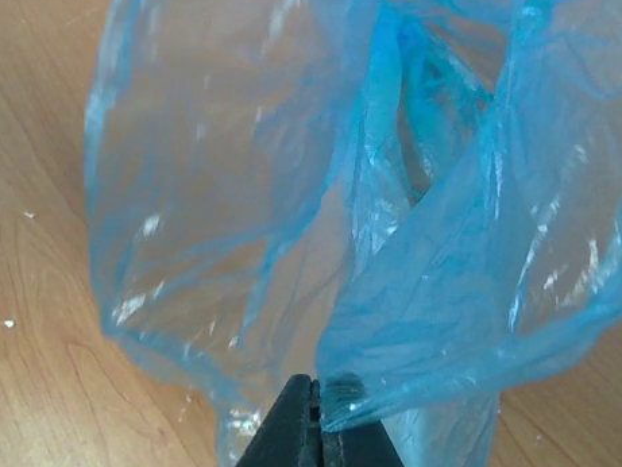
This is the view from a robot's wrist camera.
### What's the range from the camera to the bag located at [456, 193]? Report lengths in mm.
303

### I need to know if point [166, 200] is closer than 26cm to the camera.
nope

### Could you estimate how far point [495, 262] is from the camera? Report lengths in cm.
29.4

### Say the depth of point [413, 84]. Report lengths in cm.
34.2

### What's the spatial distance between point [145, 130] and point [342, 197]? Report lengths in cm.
15.1

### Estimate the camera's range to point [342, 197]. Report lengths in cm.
31.6

